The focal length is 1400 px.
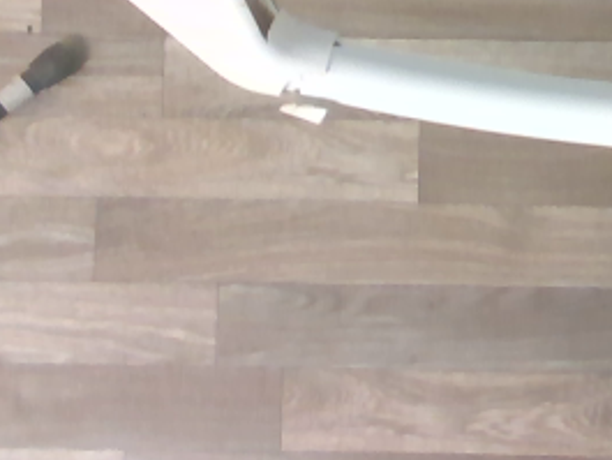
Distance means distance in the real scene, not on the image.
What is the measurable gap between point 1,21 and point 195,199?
201 mm

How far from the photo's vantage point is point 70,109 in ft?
3.62

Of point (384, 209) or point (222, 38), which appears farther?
point (384, 209)

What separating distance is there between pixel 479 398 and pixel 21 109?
1.358ft

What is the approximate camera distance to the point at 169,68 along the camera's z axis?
1.09 metres

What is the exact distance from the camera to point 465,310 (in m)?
1.07

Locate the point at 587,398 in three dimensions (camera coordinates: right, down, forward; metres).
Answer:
(0.214, 0.129, 1.066)

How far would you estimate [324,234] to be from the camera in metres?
1.08

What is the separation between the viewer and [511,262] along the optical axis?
1067 millimetres

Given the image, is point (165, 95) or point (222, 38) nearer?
point (222, 38)

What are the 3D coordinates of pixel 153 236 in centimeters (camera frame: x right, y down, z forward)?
(-11.5, 0.4, 110.1)

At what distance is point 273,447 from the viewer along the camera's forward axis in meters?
1.10

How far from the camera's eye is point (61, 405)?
1.11m

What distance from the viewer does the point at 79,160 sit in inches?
43.49

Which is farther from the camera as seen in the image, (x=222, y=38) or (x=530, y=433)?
(x=530, y=433)

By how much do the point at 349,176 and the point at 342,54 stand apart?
687mm

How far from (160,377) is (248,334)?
74 millimetres

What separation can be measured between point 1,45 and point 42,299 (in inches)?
7.74

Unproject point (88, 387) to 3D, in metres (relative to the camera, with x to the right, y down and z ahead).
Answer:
(-0.162, 0.117, 1.111)

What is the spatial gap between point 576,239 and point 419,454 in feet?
0.66

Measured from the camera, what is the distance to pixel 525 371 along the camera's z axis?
107.1 centimetres
